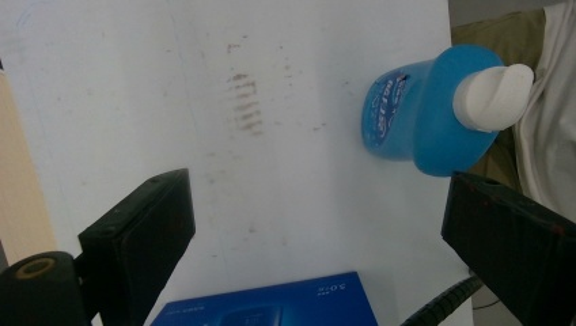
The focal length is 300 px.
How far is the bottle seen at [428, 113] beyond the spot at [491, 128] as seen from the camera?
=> 2.4 cm.
